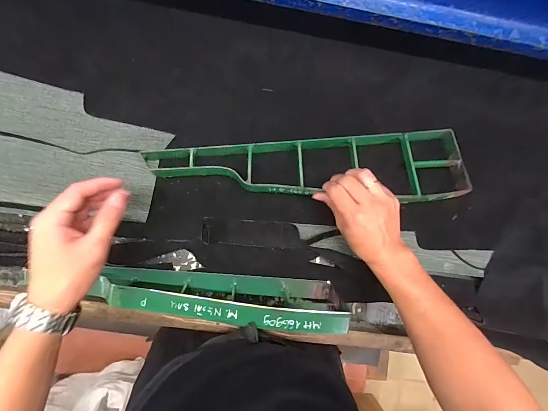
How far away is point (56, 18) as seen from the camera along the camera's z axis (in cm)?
42.6

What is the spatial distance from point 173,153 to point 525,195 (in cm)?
57.3

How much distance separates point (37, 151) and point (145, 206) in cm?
17.3

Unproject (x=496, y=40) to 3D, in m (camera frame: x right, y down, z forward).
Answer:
(0.289, -0.214, 0.396)

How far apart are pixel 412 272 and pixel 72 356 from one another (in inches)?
60.90

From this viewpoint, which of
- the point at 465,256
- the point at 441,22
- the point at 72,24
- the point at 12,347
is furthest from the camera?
the point at 465,256

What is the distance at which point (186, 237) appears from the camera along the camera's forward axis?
1.562ft

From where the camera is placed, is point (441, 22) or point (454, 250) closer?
point (441, 22)

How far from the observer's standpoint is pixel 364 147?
1.575 ft

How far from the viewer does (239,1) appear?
0.607 m

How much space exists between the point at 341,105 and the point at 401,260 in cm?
27.0

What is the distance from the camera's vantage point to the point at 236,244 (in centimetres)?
46.9

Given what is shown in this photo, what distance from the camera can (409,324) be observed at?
39.1 centimetres

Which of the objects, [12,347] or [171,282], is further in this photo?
[171,282]

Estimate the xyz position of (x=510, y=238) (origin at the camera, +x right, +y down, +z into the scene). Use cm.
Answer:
(40.3, 5.6, 52.1)

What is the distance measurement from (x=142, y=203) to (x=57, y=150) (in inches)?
5.67

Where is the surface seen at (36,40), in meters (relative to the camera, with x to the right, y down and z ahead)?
(-0.339, -0.235, 0.435)

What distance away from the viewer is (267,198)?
18.65 inches

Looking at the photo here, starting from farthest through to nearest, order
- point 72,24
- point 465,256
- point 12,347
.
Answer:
1. point 465,256
2. point 72,24
3. point 12,347

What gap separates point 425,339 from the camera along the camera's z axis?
373 millimetres

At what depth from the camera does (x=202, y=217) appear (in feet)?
1.548

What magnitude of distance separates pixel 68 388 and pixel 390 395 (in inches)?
57.91

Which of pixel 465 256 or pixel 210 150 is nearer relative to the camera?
pixel 210 150
